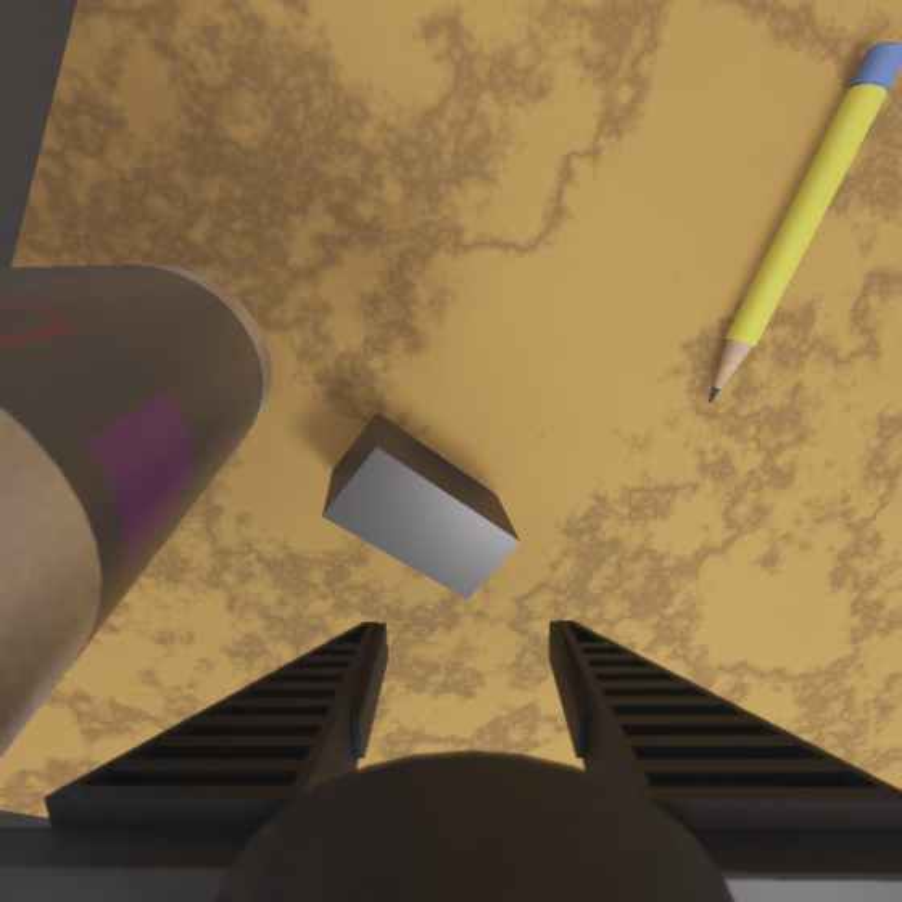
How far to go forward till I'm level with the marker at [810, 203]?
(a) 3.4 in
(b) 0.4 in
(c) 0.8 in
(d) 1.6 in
a
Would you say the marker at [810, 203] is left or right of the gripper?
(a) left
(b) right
b
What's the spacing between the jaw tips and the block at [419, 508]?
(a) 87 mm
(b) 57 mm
b
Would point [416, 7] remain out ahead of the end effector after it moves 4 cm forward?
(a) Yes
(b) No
a
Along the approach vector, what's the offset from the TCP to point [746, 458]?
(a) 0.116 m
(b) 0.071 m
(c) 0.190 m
a
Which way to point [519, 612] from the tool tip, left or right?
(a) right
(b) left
a
